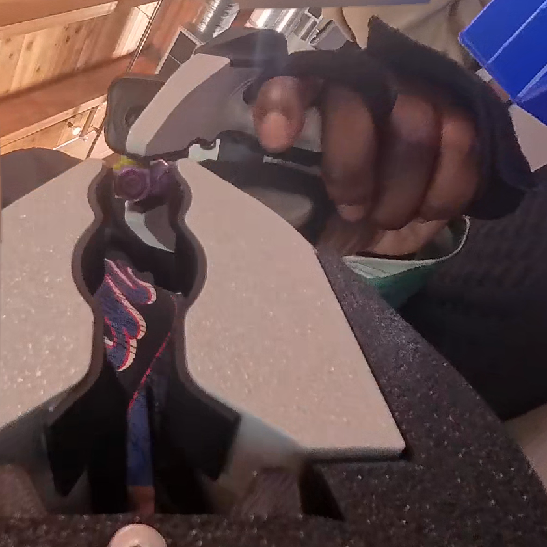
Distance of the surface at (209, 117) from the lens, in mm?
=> The camera is 157 mm from the surface at (209, 117).
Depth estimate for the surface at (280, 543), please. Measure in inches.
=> Approximately 2.3 in.
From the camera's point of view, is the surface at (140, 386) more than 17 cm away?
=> Yes
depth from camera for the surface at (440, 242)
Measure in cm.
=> It's 25.2 cm away.
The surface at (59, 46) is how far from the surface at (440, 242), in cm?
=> The distance is about 491.6 cm.
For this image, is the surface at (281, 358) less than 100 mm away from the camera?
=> Yes
